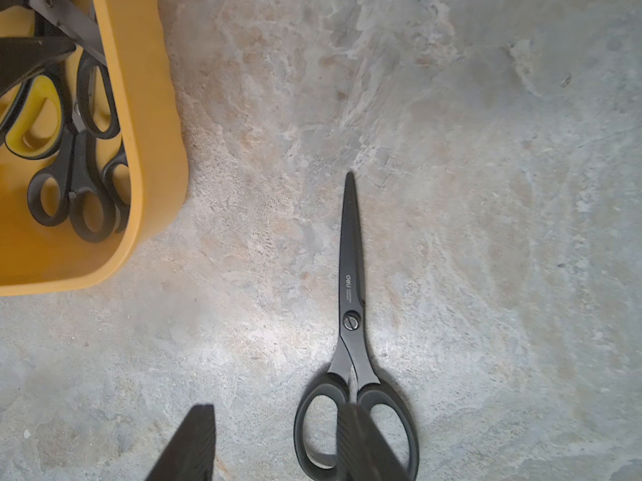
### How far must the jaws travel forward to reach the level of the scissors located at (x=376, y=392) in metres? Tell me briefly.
Close to 0.079 m.

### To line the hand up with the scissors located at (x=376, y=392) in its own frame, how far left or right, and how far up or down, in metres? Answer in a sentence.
It's 0.055 m to the right and 0.089 m down in the gripper's frame.

